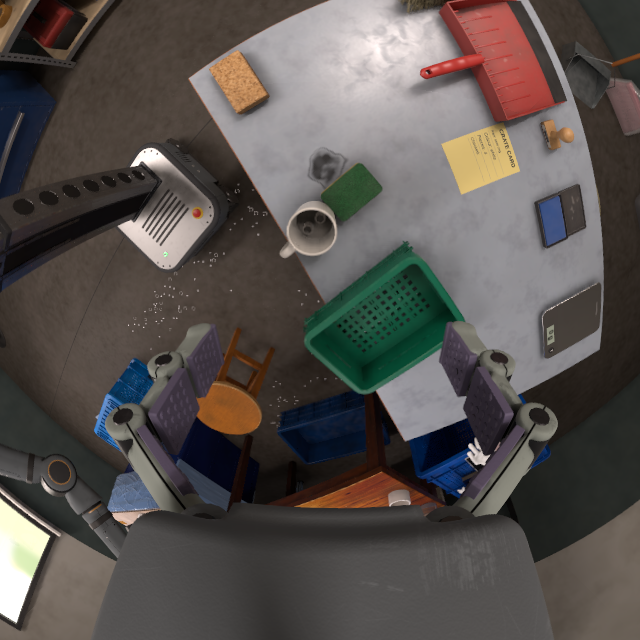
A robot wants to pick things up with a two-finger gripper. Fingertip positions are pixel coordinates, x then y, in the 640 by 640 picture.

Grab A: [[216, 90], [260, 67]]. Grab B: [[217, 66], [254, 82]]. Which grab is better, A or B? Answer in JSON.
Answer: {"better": "A", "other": "finger_hits_object"}

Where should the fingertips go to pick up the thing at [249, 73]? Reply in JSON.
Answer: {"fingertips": [[221, 95], [261, 70]]}

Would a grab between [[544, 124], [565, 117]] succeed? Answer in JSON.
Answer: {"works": false, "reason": "misses"}

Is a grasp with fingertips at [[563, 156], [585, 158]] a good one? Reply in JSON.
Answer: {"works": false, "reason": "misses"}

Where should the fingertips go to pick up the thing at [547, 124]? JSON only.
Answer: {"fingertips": [[558, 118], [566, 150]]}

